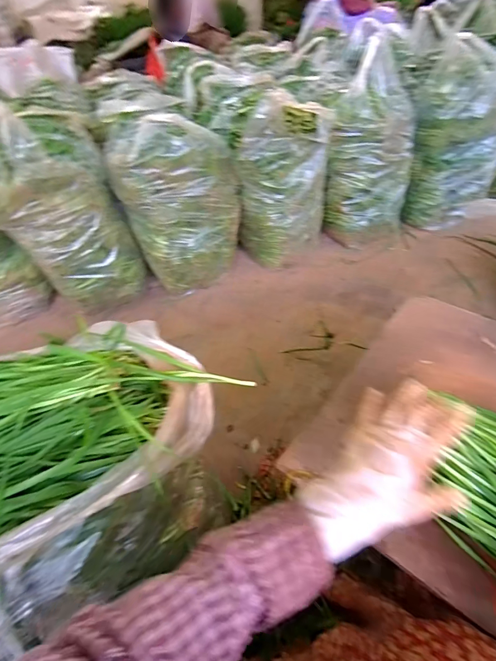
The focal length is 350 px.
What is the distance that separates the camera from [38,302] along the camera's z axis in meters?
1.183

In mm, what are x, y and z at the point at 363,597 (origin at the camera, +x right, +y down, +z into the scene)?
(145, 336, 441)

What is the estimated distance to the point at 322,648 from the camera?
40.3 centimetres

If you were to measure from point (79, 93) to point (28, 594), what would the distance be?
5.717 ft

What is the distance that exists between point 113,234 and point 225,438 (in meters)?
0.668

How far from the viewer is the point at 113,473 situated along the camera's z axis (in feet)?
1.327

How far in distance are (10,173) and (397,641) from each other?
1.102 m

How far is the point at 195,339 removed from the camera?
109.9 cm

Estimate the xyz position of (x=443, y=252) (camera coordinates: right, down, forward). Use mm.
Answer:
(735, -292, 1314)

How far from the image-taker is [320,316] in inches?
44.97

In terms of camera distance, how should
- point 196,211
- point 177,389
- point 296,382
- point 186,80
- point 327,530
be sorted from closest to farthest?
point 327,530
point 177,389
point 296,382
point 196,211
point 186,80

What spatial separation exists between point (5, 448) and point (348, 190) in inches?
45.99

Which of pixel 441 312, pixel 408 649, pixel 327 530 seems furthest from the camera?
pixel 441 312

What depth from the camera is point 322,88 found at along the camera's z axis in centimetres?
117.0

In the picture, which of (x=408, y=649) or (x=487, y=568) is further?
(x=487, y=568)

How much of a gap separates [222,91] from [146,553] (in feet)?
4.261

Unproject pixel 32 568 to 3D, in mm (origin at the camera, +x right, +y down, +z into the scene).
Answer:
(-239, 263, 387)

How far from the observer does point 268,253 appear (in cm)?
120.5

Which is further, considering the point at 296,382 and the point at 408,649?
the point at 296,382

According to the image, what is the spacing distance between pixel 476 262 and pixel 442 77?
0.592 m

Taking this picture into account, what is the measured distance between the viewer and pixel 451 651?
300mm

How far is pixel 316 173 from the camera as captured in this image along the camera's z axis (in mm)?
1081

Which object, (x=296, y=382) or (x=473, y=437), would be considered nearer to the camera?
(x=473, y=437)
